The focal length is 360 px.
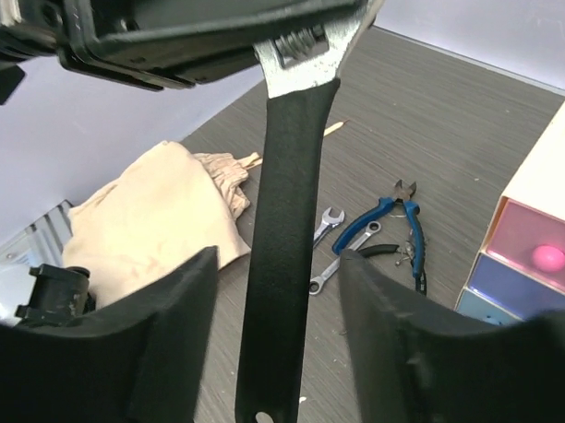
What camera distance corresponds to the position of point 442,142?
0.561 metres

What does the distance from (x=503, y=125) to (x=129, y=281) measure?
1.979 feet

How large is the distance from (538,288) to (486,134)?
0.343 meters

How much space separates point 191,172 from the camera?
1.912ft

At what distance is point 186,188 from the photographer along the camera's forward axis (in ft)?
1.880

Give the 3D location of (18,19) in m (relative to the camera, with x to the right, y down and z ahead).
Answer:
(-0.072, -0.052, 0.098)

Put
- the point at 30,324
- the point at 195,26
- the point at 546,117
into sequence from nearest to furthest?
the point at 195,26 → the point at 30,324 → the point at 546,117

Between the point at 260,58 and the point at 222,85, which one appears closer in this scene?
the point at 260,58

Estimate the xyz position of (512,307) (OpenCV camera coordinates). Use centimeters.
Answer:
(20.9, 8.7, 32.6)

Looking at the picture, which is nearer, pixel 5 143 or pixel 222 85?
pixel 5 143

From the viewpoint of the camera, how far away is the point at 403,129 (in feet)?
1.948

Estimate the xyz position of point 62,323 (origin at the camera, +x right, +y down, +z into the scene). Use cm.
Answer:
(-24.5, 12.4, 39.9)

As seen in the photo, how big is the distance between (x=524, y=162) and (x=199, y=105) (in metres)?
0.639

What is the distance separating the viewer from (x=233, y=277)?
521 millimetres

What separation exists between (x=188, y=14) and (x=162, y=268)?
461mm

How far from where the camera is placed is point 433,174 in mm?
533

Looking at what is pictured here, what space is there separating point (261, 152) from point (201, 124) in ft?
0.674

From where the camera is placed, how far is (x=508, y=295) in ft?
1.038

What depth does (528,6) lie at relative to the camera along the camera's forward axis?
53.8 centimetres

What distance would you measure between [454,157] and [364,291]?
1.668ft

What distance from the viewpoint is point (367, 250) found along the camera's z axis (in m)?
0.481

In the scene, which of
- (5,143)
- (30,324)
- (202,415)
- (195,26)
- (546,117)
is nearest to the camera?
(195,26)
